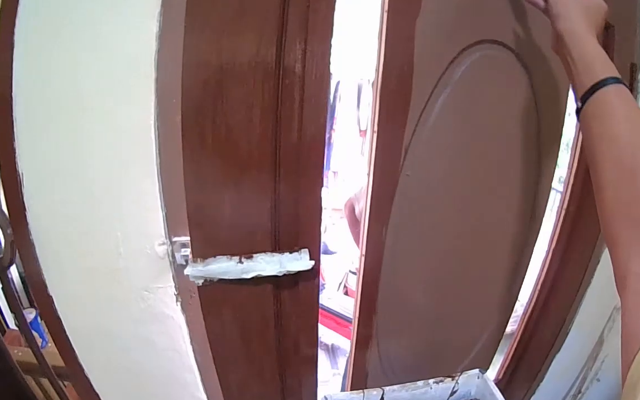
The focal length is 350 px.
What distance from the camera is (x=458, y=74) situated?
396 millimetres

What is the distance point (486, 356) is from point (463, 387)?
172 millimetres

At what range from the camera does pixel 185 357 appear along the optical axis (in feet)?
1.64

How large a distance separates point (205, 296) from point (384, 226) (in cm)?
25.1

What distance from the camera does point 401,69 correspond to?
0.38m

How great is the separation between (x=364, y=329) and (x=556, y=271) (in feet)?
1.41

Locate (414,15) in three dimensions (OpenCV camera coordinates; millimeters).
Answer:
(105, -223, 355)

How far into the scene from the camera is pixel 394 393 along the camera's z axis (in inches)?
18.32

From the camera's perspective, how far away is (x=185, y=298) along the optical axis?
18.36 inches

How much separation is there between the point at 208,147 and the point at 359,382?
0.46m

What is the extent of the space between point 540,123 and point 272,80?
0.40m

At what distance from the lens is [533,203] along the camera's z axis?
1.618 ft

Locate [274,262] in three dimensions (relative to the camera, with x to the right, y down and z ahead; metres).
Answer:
(-0.056, 0.075, 0.408)

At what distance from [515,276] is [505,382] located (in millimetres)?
368

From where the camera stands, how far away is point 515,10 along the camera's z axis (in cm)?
37.8

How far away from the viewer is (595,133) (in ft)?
0.71

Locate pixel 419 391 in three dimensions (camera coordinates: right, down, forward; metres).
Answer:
(0.156, 0.303, 0.470)

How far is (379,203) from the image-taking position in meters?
0.43
